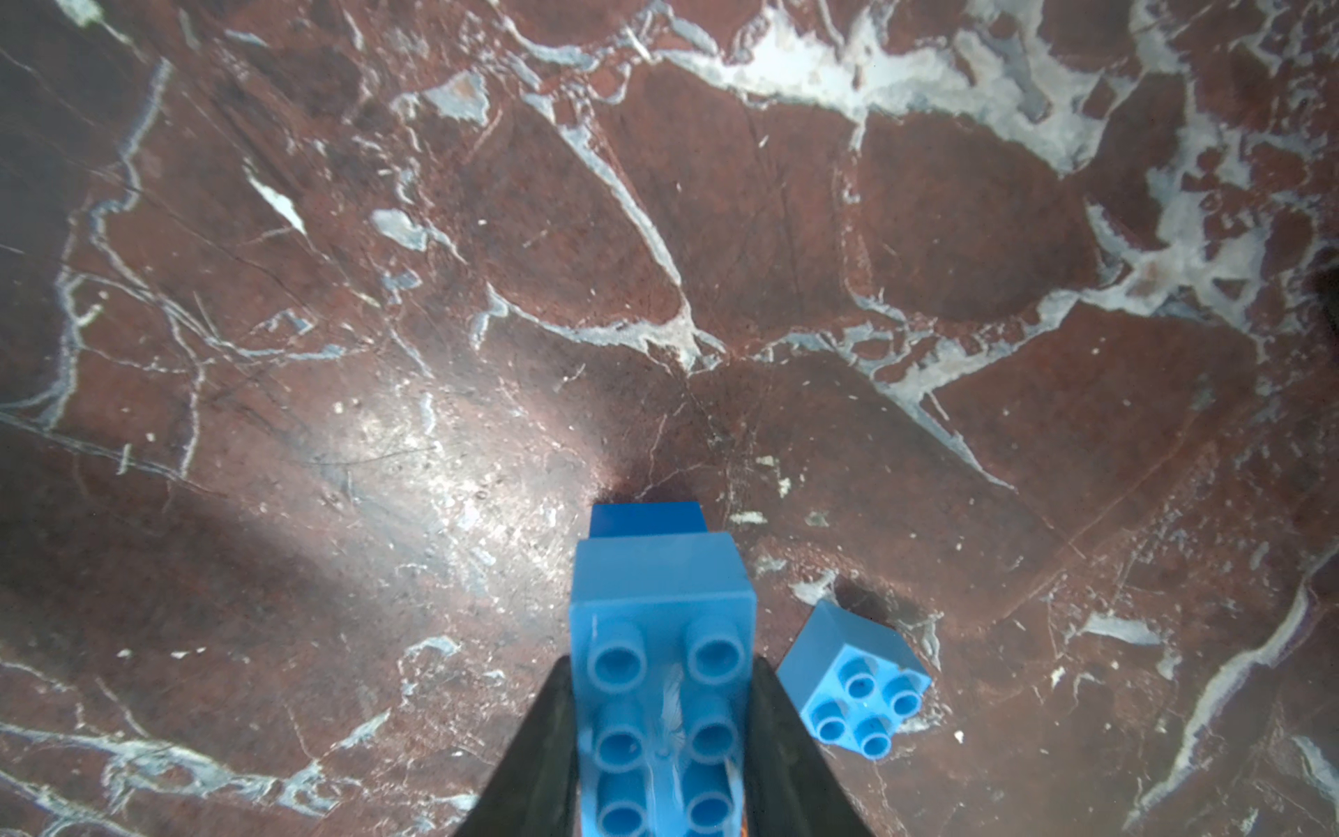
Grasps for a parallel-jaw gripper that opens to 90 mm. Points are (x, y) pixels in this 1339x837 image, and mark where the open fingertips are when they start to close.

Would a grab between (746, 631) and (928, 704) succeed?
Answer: Yes

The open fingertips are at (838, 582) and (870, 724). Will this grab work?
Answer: Yes

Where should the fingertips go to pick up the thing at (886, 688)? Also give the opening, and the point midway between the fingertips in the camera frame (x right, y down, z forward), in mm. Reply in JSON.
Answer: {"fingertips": [[756, 613], [928, 704]], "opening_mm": 74, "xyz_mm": [62, 77, 155]}

